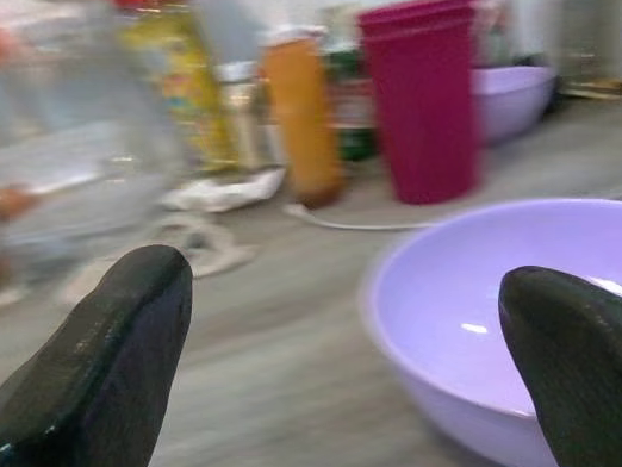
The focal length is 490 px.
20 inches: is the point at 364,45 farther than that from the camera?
nope
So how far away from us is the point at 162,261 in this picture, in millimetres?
90 millimetres or so.
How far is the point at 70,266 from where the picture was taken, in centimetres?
Around 44.7 centimetres.
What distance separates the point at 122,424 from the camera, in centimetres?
About 6.8 centimetres from the camera.
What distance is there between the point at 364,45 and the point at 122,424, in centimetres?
It comes to 37.2 centimetres.
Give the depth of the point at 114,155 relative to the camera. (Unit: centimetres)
About 62.3 centimetres from the camera.
